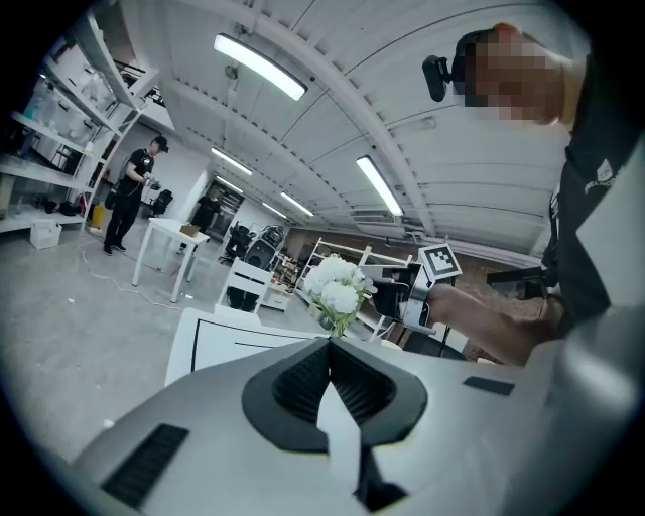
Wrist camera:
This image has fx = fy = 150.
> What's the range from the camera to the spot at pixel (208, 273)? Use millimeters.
I'd say 2486 millimeters.
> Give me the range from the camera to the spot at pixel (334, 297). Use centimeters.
25.1 centimeters, roughly.
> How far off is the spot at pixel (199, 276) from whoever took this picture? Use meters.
About 2.170 meters.
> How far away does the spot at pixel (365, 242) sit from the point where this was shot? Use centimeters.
About 411.1 centimeters.
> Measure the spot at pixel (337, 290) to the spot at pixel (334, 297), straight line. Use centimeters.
Around 1.3 centimeters, point to point.
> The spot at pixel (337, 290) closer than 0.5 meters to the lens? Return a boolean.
True
